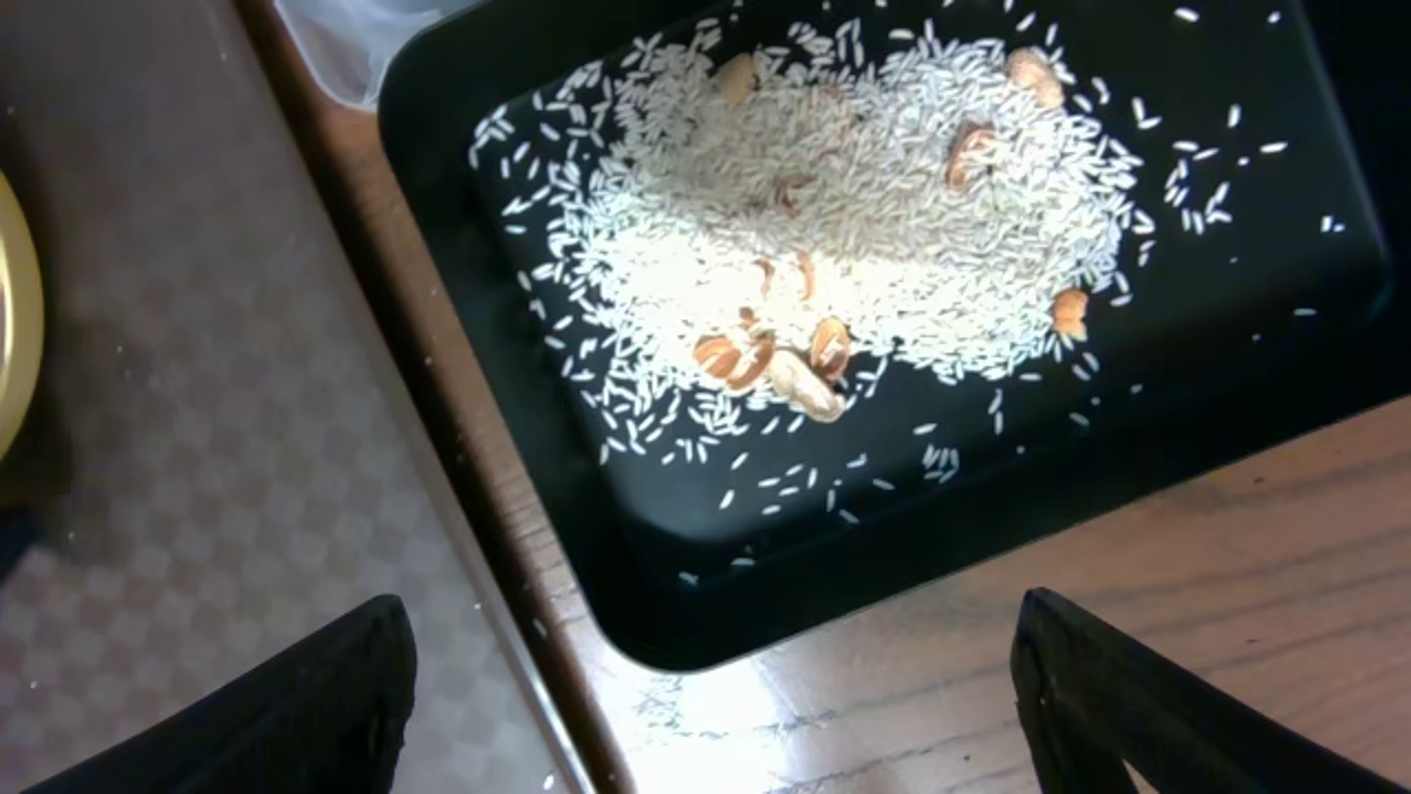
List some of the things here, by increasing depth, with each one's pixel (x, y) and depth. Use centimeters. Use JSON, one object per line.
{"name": "black tray", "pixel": [1286, 320], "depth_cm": 21.7}
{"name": "gray mat", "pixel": [245, 477], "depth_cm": 23.8}

